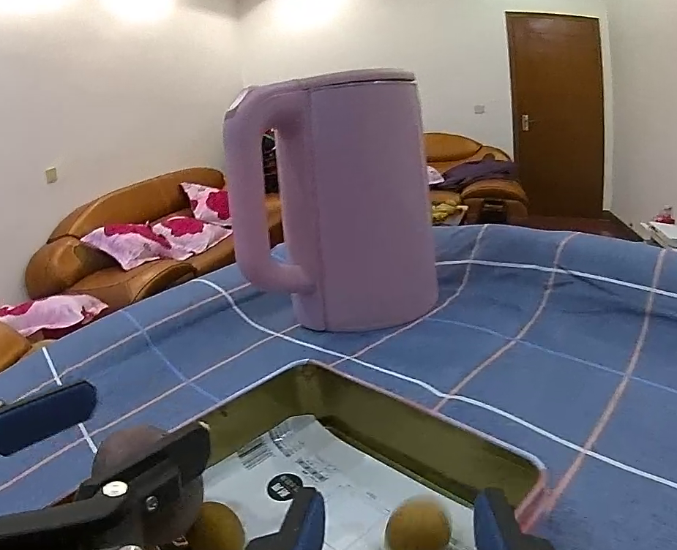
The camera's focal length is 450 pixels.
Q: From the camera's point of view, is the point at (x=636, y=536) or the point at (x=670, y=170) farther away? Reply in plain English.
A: The point at (x=670, y=170) sits farther back.
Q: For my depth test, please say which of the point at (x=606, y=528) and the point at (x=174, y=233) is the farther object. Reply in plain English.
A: The point at (x=174, y=233) is further away.
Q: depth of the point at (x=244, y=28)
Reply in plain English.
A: The point at (x=244, y=28) sits about 13.9 feet away.
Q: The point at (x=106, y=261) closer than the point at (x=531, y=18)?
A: yes
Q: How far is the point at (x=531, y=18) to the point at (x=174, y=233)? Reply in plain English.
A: About 11.7 feet, straight-line.
